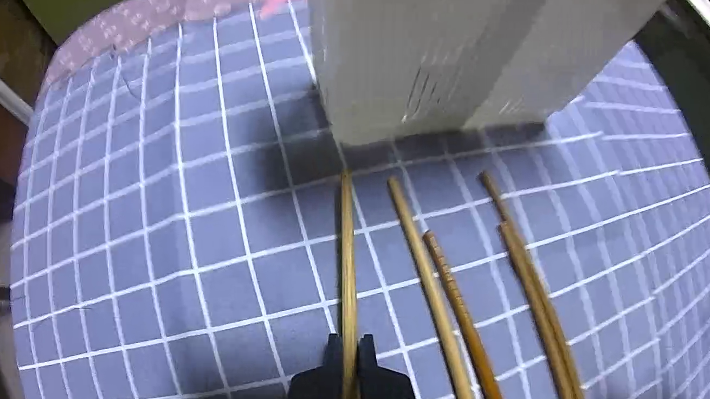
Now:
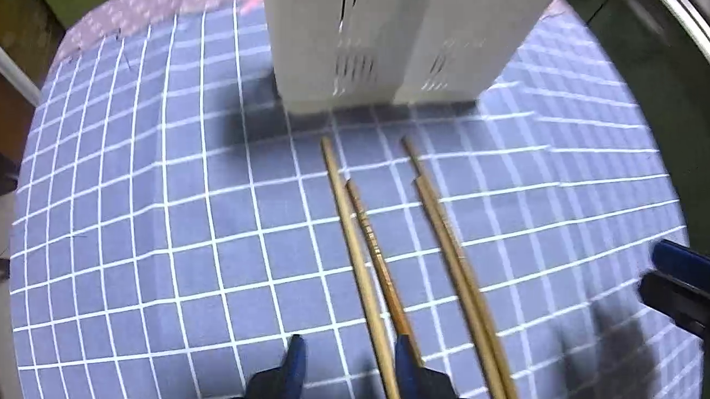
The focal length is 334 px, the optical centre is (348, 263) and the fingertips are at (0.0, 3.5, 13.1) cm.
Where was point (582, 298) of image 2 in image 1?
[654, 334]
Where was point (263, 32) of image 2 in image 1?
[293, 40]
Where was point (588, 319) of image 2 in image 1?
[657, 354]
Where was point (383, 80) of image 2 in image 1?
[463, 103]
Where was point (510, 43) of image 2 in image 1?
[598, 58]
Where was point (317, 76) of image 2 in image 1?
[386, 99]
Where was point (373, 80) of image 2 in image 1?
[451, 103]
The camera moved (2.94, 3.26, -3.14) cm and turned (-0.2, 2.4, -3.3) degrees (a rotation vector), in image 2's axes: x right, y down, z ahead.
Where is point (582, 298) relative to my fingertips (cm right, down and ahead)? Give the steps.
Match in image 1: (654, 334)
Lens distortion: too large to triangulate
Depth by eye ≈ 18.1 cm
Right of the camera ≈ 15.6 cm
Down from the camera ≈ 2.3 cm
From the fingertips = (right, down, depth) − fingertips = (15.6, 2.3, 18.1) − (0.0, 3.5, 13.1) = (15.6, -1.2, 5.0) cm
Between the fingers? no
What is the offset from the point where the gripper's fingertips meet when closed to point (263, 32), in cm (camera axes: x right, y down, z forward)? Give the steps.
Match in image 1: (293, 40)
Lens distortion: too large to triangulate
Depth by eye ≈ 19.8 cm
Right of the camera ≈ -6.3 cm
Down from the camera ≈ -17.2 cm
From the fingertips = (right, down, depth) − fingertips = (-6.3, -17.2, 19.8) − (0.0, 3.5, 13.1) = (-6.3, -20.7, 6.7) cm
Between the fingers? no
